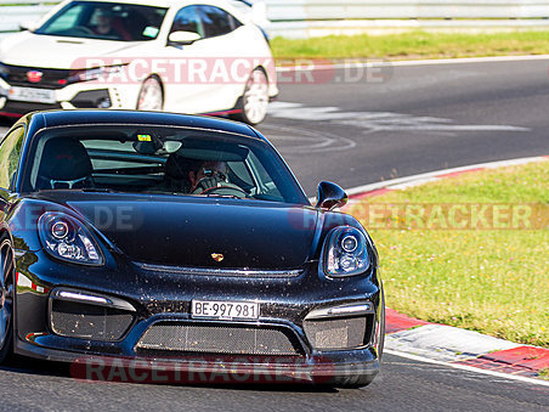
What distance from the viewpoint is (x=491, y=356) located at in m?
18.7

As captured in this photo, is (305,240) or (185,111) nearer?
(305,240)

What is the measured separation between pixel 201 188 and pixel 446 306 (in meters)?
4.27

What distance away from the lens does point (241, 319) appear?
14.8 metres

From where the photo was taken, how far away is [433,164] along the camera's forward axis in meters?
36.2

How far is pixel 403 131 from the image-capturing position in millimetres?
41362

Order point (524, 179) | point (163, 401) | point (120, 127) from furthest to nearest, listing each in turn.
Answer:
point (524, 179) > point (120, 127) > point (163, 401)

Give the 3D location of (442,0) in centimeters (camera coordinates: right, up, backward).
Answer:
(346, 422, -6400)

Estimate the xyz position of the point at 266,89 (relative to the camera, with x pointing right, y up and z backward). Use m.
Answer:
(-0.10, 1.54, -41.06)

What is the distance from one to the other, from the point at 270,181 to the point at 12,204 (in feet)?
6.55

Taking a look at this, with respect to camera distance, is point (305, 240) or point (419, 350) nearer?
point (305, 240)

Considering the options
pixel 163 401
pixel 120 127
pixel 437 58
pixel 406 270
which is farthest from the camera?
pixel 437 58

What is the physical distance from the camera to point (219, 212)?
1614 cm

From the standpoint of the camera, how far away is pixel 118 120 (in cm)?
1787

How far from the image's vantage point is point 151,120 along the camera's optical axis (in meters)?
18.0

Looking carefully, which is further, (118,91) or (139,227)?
(118,91)

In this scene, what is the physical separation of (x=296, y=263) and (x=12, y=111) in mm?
21928

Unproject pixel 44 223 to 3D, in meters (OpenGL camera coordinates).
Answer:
(-1.14, -0.08, -15.40)

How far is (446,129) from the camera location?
42248 mm

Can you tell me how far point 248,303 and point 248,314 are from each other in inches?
2.1

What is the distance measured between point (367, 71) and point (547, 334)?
33.6m

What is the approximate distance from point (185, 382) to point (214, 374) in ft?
2.44

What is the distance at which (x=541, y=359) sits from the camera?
18.6 meters
